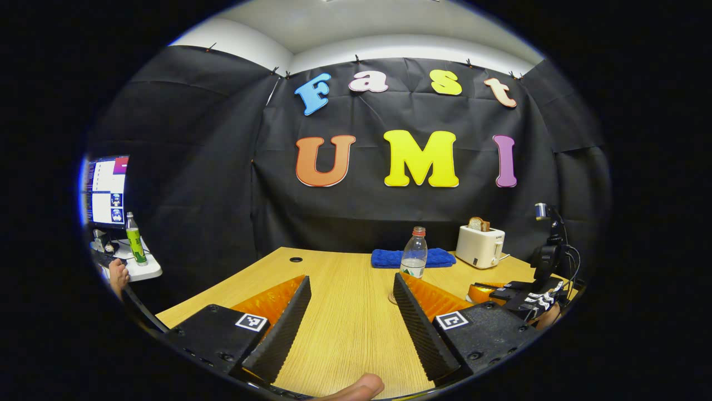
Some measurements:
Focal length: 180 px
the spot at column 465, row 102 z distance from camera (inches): 25
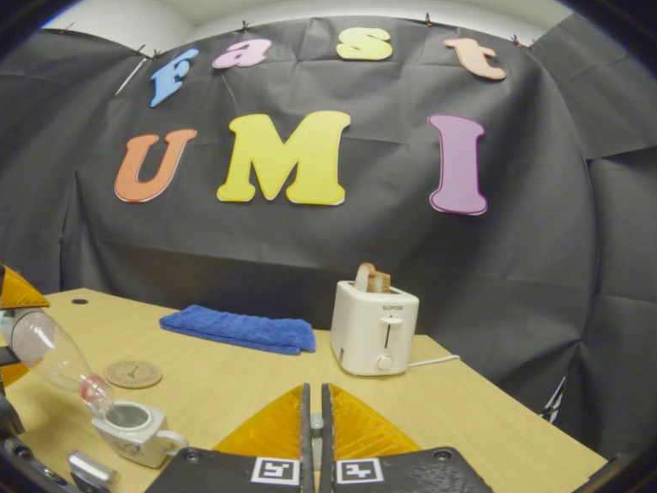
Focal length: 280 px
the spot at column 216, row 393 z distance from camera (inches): 13
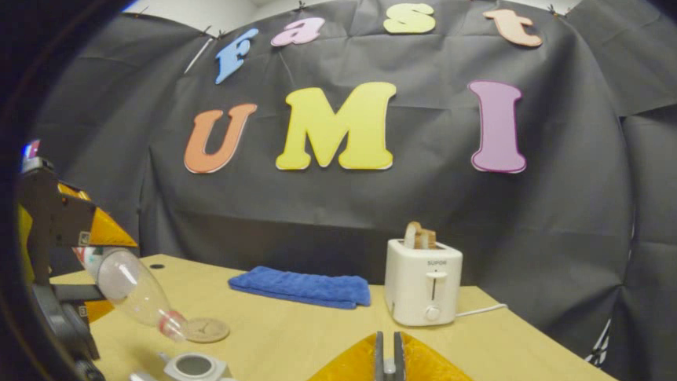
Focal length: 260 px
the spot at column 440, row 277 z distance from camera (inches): 15
